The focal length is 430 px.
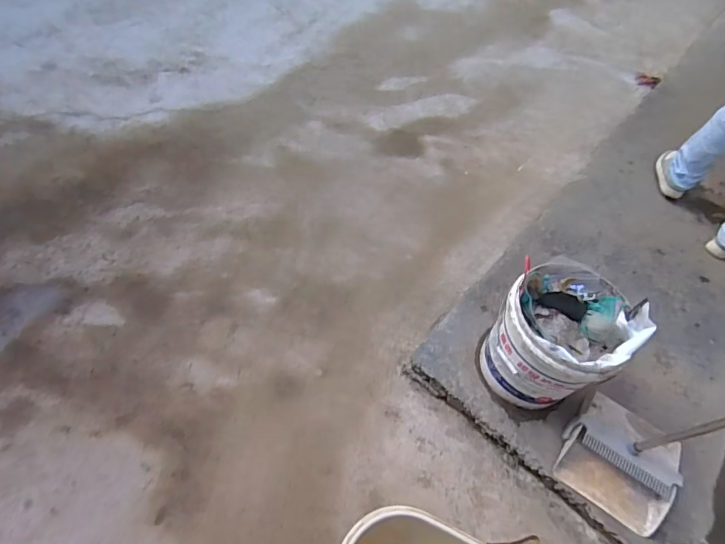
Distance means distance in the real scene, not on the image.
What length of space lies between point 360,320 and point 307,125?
101.0cm

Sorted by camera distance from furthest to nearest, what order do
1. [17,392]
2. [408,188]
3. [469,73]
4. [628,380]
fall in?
[469,73]
[408,188]
[628,380]
[17,392]

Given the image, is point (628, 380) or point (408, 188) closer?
point (628, 380)

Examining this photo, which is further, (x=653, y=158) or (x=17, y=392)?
(x=653, y=158)

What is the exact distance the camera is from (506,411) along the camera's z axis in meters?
1.184

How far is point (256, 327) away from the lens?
134.7cm

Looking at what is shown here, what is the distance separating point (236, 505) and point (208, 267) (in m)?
0.720

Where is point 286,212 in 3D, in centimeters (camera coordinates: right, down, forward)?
(-28.5, -22.5, 162.2)

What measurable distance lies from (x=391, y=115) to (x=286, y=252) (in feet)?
3.215

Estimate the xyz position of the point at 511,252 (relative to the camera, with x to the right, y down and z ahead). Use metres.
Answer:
(0.518, -0.071, 1.514)

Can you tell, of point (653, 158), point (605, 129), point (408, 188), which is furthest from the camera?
point (605, 129)

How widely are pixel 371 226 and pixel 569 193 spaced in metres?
0.854

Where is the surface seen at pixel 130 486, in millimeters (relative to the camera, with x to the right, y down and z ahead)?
(-565, 521, 1069)

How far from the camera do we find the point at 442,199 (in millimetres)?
1679

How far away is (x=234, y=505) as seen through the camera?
1.068 metres

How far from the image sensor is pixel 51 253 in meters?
1.388

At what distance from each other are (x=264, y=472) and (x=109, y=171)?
1.214m

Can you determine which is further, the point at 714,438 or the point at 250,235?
the point at 250,235

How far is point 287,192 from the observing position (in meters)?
1.681

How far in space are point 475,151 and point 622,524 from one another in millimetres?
1468

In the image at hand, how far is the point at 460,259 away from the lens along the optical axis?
1580 mm

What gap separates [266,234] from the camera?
1546 mm

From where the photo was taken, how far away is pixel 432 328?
4.364 feet
